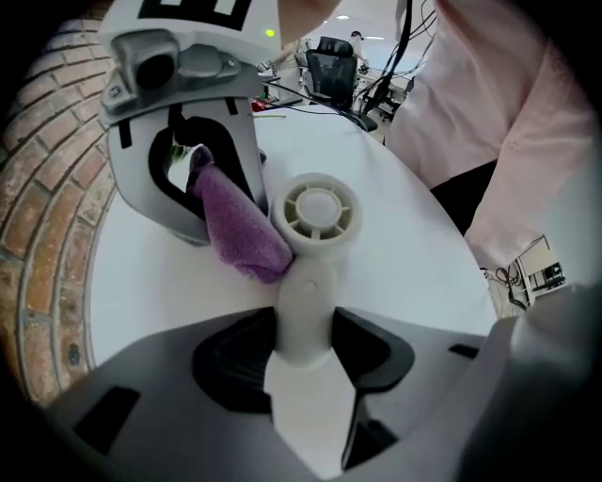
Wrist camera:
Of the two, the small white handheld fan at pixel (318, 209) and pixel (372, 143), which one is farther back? pixel (372, 143)
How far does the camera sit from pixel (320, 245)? 9.4 centimetres
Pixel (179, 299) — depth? 10.4 centimetres
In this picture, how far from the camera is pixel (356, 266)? 12.3 centimetres
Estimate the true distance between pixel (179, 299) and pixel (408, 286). 22.4 centimetres
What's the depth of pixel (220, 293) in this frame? 11.1 centimetres
